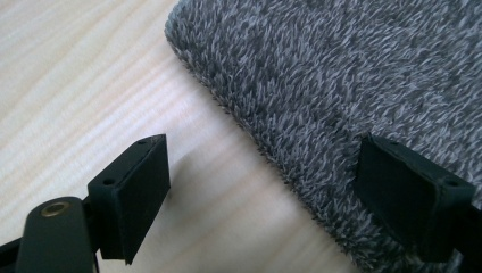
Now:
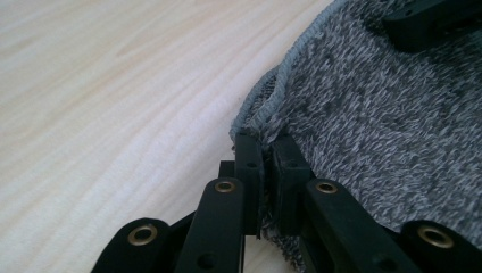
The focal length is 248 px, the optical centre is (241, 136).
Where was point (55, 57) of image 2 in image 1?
out of view
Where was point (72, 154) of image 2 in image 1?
[30, 38]
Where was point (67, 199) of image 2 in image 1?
[23, 84]
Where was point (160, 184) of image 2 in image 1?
[126, 72]
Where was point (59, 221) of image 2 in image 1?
[13, 105]
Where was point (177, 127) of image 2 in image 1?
[150, 13]
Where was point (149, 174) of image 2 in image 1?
[114, 61]
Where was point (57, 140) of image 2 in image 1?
[14, 23]
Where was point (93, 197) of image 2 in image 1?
[51, 82]
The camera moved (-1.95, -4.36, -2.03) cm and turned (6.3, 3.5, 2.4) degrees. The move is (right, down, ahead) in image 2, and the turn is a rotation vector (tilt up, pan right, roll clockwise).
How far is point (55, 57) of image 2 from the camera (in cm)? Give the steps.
In image 1: out of view, so can't triangulate
Estimated depth ≈ 17.5 cm
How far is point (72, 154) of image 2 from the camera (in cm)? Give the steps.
In image 1: (30, 38)
Lens distortion: small
Without the rotation = (30, 38) rotated by (-6.3, -3.5, -2.4) degrees = (7, 73)
Shift in y = 73 - 154 = -81 px
Pixels from centre = 73 - 136 = -63 px
Depth = (focal length · move down - pixels from centre · move ahead) / shift = (248 · (-4.36) - (-63) · (-2.03)) / (-81) = (-1081.28 - 127.89) / (-81) = -1209.17 / (-81) = 14.9 cm
